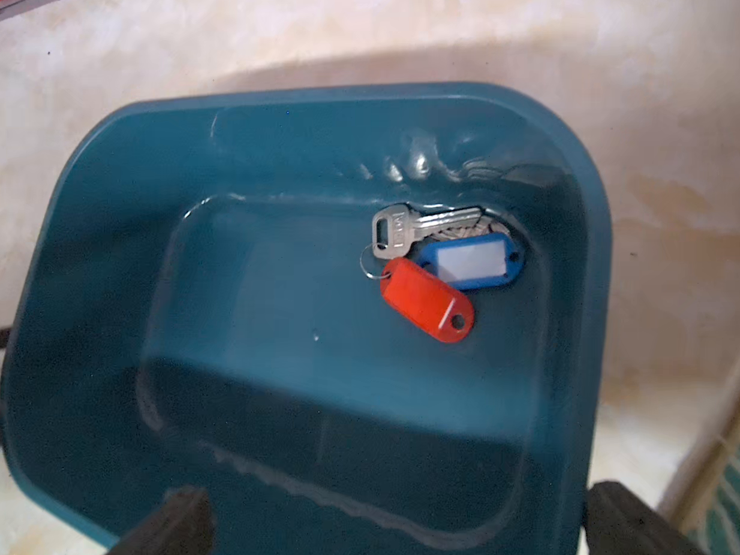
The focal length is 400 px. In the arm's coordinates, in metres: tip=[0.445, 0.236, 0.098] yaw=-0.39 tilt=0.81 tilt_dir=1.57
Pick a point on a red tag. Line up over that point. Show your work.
Red tag: pixel (428, 301)
Going straight down, the gripper lands at: (467, 471)
Error right in the image ≈ -0.010 m
Error up in the image ≈ 0.065 m
Image right, in the arm's axes = (cos(yaw), sin(yaw)) = (cos(-0.39), sin(-0.39)) = (0.925, -0.380)
Image up, in the arm's axes = (-sin(yaw), cos(yaw)) = (0.380, 0.925)
Move = error right × image right + error up × image up = -0.010 × (0.925, -0.380) + 0.065 × (0.380, 0.925) = (0.015, 0.064) m
New position = tip + move = (0.445, 0.236) + (0.015, 0.064) = (0.460, 0.300) m
Distance to move = √(0.015² + 0.064²) = 0.066 m
Lined up before the move (within 0.02 m)? 0.066 ≥ 0.02, so no
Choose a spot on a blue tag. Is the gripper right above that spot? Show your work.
Blue tag: pixel (472, 261)
Going straight down, the gripper lands at: (467, 471)
Error right in the image ≈ 0.009 m
Error up in the image ≈ 0.080 m
Image right, in the arm's axes = (cos(yaw), sin(yaw)) = (cos(-0.39), sin(-0.39)) = (0.925, -0.380)
Image up, in the arm's axes = (-sin(yaw), cos(yaw)) = (0.380, 0.925)
Move = error right × image right + error up × image up = 0.009 × (0.925, -0.380) + 0.080 × (0.380, 0.925) = (0.039, 0.071) m
New position = tip + move = (0.445, 0.236) + (0.039, 0.071) = (0.484, 0.307) m
Distance to move = √(0.039² + 0.071²) = 0.081 m
Lined up (within 0.02 m)? 0.081 ≥ 0.02, so no
